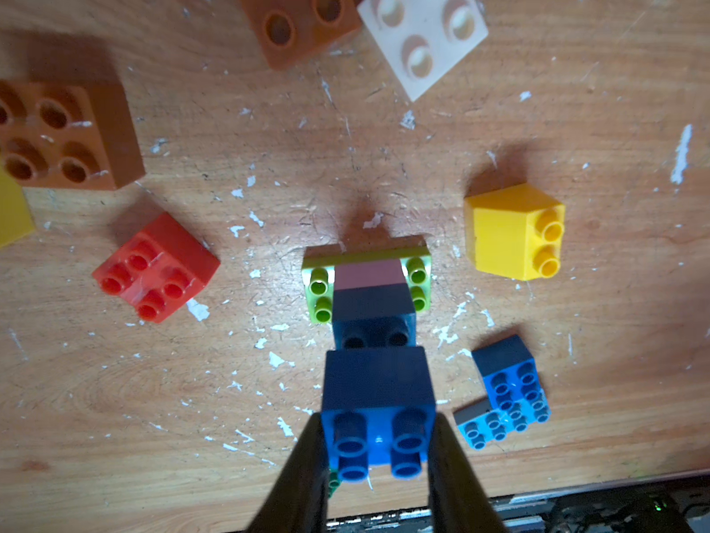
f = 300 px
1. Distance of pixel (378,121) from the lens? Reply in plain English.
Estimated at 12.3 centimeters.
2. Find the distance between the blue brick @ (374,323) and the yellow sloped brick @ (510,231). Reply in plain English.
Around 6.9 centimeters, point to point.
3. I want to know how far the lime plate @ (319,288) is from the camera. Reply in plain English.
It's 14.6 centimeters away.
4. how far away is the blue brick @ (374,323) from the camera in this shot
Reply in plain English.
About 11.0 centimeters from the camera.
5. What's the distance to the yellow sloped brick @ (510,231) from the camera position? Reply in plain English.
Close to 12.3 centimeters.
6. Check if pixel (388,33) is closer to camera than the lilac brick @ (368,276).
Yes
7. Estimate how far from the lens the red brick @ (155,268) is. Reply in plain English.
I'd say 12.8 centimeters.
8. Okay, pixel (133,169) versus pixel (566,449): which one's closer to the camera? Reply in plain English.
Pixel (133,169) is in front.
